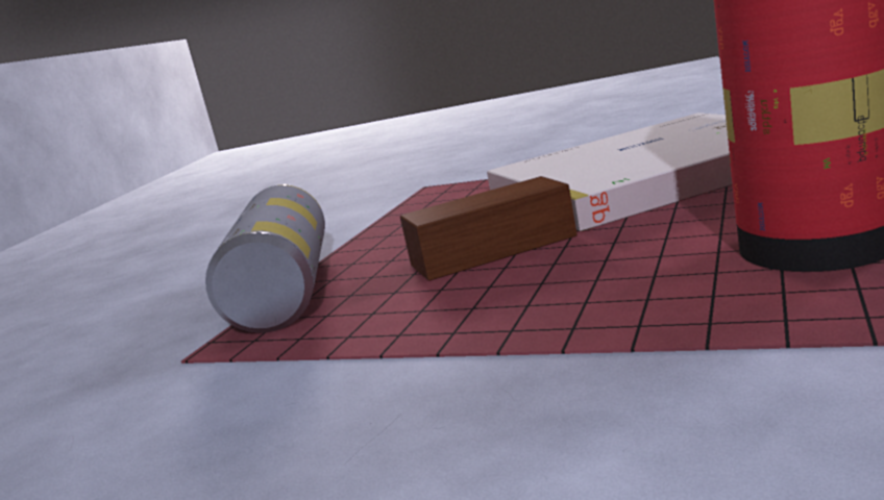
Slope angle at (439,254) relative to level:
90 degrees
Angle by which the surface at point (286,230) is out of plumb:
49 degrees
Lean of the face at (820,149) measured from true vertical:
0 degrees
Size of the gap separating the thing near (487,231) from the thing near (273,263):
4.9 centimetres
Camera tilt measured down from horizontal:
16 degrees
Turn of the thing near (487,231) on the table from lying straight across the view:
18 degrees
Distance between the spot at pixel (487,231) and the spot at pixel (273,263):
11.7 centimetres
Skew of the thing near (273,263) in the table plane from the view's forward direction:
2 degrees
